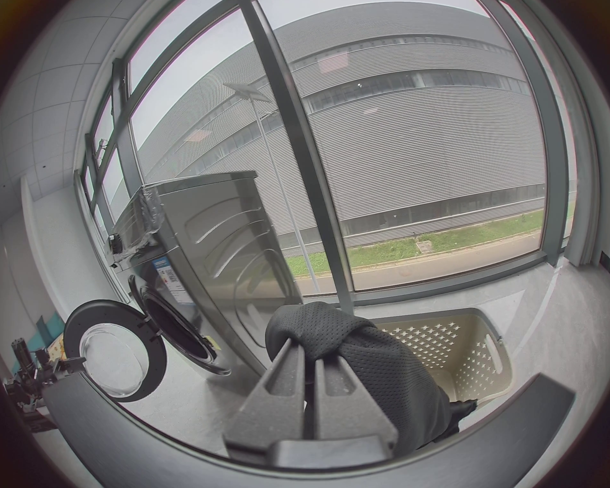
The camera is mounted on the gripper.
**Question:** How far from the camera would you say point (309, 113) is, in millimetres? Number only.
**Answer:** 599

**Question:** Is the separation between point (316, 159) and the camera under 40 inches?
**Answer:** yes

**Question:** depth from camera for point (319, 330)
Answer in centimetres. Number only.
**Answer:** 8

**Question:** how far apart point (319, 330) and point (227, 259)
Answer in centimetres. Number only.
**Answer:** 35

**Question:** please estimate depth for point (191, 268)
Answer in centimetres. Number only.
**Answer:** 28

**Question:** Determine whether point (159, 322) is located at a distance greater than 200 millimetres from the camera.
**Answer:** yes

